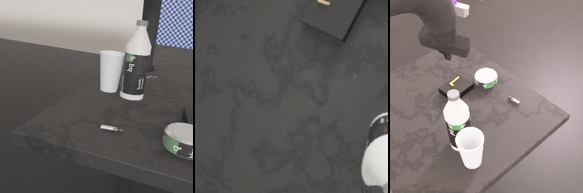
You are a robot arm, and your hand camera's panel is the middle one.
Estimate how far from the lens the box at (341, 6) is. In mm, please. 326 mm.
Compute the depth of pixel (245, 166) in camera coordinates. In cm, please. Estimated at 46 cm.
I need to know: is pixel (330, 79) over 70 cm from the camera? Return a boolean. false
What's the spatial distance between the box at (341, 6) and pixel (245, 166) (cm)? 36 cm
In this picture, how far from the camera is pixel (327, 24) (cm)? That's 34 cm.
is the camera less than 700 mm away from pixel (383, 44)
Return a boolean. true
